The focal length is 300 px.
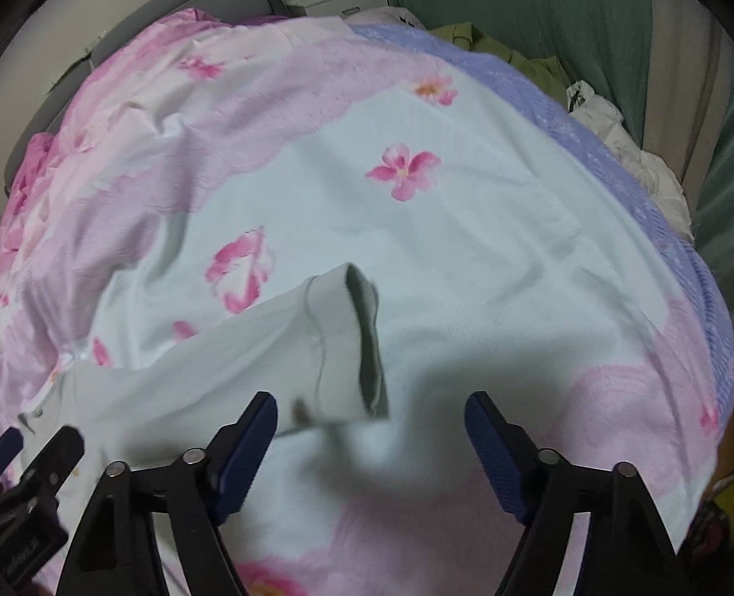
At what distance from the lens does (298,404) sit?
0.14m

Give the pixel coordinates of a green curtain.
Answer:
(538, 30)

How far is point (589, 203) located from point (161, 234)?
1.043 ft

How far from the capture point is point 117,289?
0.673 feet

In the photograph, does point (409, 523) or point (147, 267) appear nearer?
point (409, 523)

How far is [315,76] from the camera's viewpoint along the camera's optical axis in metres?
0.24

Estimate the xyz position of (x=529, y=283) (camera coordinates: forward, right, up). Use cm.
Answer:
(14.3, 8.6, 0.8)

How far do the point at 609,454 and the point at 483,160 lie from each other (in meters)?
0.20

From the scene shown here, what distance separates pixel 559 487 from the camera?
54 mm

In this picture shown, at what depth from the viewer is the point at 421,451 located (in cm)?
14.1

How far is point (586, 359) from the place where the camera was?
0.420 ft

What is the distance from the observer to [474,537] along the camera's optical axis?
0.401 ft

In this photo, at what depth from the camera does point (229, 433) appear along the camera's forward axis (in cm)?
7.9

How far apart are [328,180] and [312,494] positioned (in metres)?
0.20

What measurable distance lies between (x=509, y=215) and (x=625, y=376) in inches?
4.60

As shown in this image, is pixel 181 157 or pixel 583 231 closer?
pixel 583 231

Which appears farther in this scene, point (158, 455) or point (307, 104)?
point (307, 104)

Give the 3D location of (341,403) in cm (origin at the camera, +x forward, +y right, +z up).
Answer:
(12.6, -1.1, -4.6)
